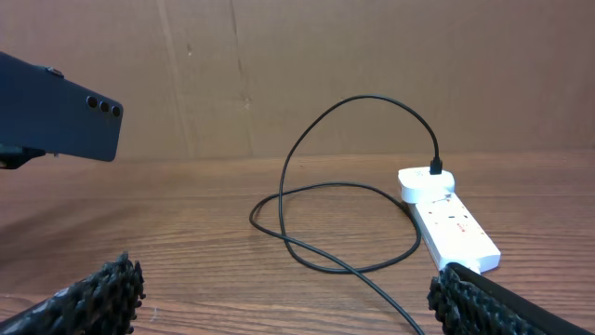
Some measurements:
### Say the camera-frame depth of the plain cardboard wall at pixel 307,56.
approximately 56.0 cm

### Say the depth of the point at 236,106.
approximately 61.6 cm

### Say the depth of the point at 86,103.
approximately 32.8 cm

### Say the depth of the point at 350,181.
approximately 51.9 cm

